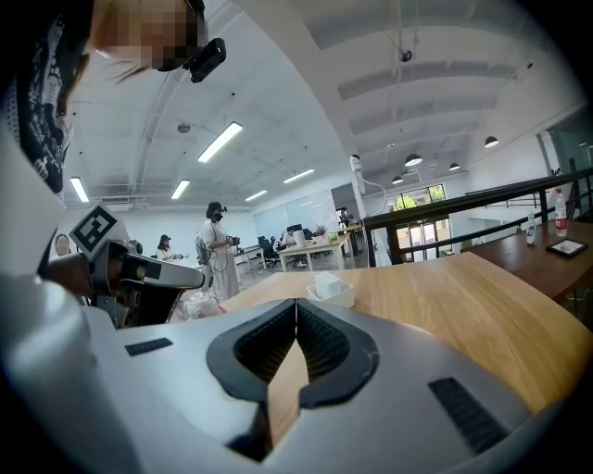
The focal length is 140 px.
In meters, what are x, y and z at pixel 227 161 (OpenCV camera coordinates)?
(-2.233, -2.305, 3.948)

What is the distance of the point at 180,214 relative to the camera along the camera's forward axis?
443.0 cm

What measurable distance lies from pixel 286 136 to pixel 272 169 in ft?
6.075

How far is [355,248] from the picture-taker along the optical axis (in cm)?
372.0

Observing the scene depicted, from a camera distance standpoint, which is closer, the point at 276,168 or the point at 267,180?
the point at 276,168

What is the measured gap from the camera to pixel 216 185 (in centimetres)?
514.3

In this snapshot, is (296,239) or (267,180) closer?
(296,239)

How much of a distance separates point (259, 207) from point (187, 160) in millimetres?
3648

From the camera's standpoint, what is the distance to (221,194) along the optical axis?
566.1 centimetres

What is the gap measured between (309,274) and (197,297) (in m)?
0.637

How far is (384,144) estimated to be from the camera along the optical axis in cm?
397.8

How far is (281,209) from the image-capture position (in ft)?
19.714

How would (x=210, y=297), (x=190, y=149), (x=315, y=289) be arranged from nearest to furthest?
(x=210, y=297) < (x=315, y=289) < (x=190, y=149)

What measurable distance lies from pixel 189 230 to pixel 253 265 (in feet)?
9.333

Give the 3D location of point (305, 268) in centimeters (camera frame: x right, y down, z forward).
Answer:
(20.9, 91.5, 353.0)

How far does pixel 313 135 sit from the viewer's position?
371.6 cm

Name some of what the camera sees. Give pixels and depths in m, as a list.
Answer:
- holder [332,294]: 0.405 m

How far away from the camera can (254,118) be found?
2.630 m
